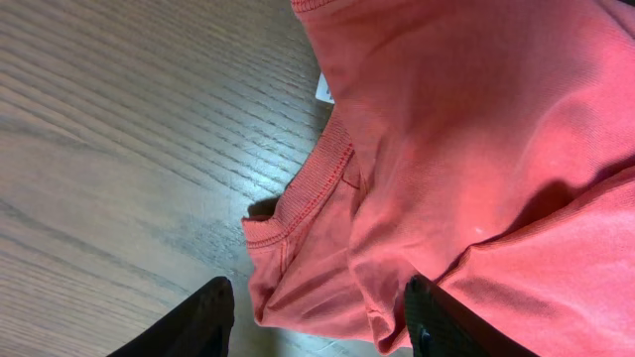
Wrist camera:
Input: if the hand moves 8 inches straight ahead, does it still fall short of the white tag near (322, 92)
Output: no
